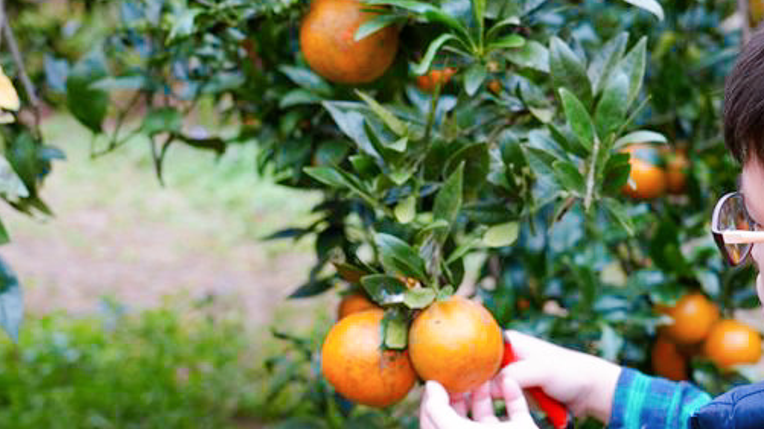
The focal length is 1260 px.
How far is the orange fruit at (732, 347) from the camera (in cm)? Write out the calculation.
Edge pixels: (702, 345), (763, 345)
Actual size ≈ 8.2 cm
Size in the image = 763 − 702 = 61 px
Distance from the camera = focal length × actual size ÷ size in the image = 1260 × 8.2 ÷ 61 = 169.4 cm
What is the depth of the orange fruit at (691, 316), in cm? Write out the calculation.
Edge pixels: (708, 298), (673, 340)
Actual size ≈ 7.4 cm
Size in the image = √((708 − 673)² + (340 − 298)²) = 55 px
Distance from the camera = focal length × actual size ÷ size in the image = 1260 × 7.4 ÷ 55 = 169.5 cm
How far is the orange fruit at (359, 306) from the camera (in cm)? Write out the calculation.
Edge pixels: (336, 317), (378, 305)
Actual size ≈ 5.0 cm
Size in the image = √((378 − 336)² + (317 − 305)²) = 44 px
Distance from the camera = focal length × actual size ÷ size in the image = 1260 × 5.0 ÷ 44 = 143.2 cm
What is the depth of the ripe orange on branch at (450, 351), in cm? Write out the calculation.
Edge pixels: (455, 296), (455, 395)
Actual size ≈ 8.2 cm
Size in the image = 395 − 296 = 99 px
Distance from the camera = focal length × actual size ÷ size in the image = 1260 × 8.2 ÷ 99 = 104.4 cm
